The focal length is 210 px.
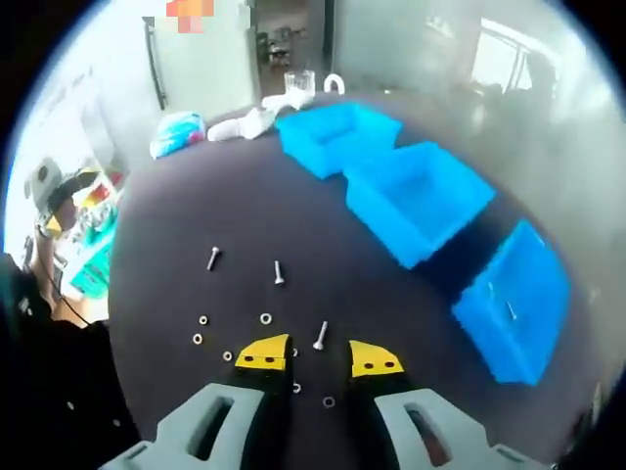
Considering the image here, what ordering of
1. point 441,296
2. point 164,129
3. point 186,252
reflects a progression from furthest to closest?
point 164,129
point 186,252
point 441,296

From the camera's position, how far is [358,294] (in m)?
0.178

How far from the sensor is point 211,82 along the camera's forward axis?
97.7 cm

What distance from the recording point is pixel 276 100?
1.348 ft

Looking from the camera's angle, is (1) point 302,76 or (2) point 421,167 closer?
(2) point 421,167

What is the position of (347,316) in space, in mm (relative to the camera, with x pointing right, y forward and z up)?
(19, 166, -63)

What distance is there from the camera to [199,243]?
20.6cm

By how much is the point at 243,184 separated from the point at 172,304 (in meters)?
0.178

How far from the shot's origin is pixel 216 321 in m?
0.159

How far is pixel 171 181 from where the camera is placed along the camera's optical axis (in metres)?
0.276

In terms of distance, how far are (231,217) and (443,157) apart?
0.951 ft

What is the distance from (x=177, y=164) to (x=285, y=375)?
0.412 metres

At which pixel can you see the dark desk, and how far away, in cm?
(176, 215), 23.1 cm

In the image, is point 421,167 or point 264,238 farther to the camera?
point 421,167

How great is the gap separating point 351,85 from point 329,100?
15.6cm

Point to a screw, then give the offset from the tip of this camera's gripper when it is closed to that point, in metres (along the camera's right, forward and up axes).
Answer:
[319,343], offset (-0.015, 0.022, -0.024)

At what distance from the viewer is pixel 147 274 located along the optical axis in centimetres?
18.0

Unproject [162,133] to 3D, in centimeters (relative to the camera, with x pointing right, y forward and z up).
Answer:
(-35.8, 30.6, 24.0)

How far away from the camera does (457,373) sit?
0.424 feet
